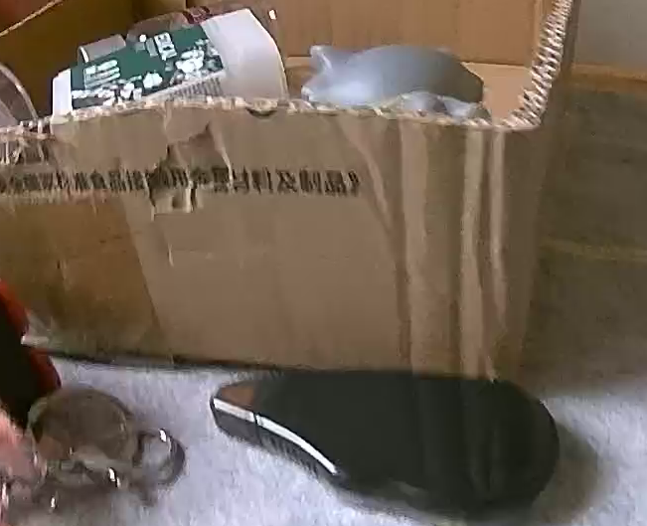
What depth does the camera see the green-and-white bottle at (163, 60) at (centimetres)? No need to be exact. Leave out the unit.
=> 26
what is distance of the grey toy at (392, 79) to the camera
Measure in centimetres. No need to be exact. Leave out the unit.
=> 23
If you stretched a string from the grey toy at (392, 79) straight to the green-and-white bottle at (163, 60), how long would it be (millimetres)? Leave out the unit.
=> 88
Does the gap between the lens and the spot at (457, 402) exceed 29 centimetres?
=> Nope.
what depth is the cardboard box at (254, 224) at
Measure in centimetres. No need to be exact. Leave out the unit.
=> 17
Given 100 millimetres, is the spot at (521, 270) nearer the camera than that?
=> Nope.
